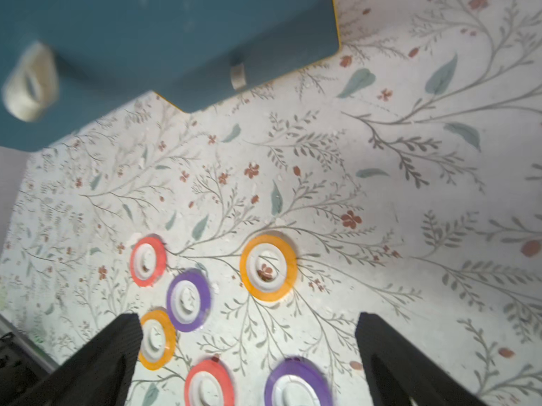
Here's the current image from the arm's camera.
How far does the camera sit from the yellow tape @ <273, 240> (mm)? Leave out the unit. 221
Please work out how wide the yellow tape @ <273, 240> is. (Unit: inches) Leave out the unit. 2
